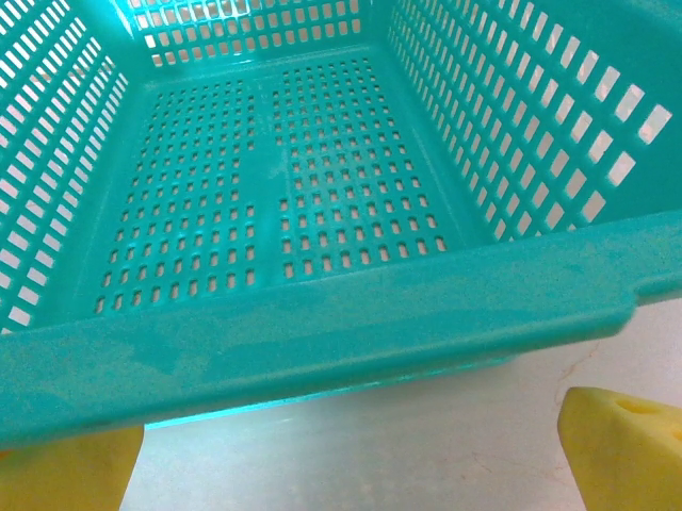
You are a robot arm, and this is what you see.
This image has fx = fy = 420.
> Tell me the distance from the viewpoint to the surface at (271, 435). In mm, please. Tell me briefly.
The surface at (271, 435) has a depth from the camera of 150 mm.
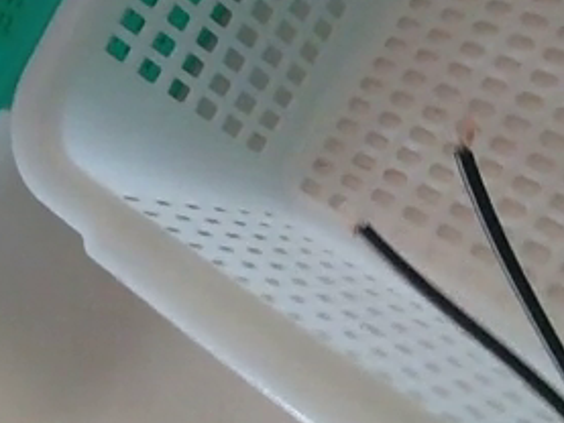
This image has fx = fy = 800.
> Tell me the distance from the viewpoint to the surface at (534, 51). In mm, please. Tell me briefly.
The surface at (534, 51) has a depth from the camera of 296 mm.
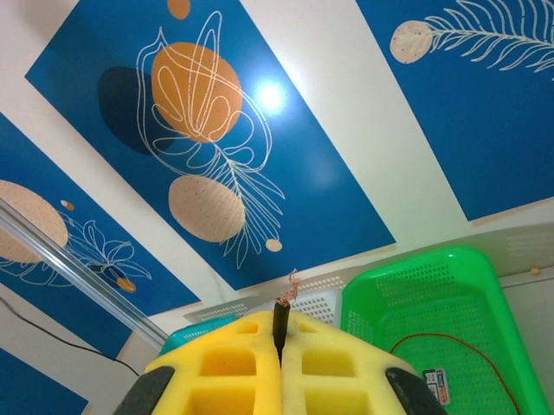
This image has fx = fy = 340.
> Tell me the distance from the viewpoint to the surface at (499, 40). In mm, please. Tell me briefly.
The surface at (499, 40) has a depth from the camera of 400 mm.
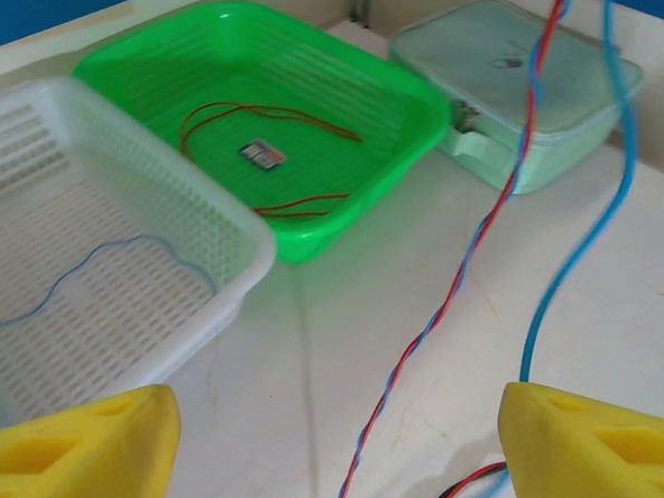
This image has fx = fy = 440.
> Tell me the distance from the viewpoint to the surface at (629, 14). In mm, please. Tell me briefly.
The surface at (629, 14) has a depth from the camera of 533 mm.
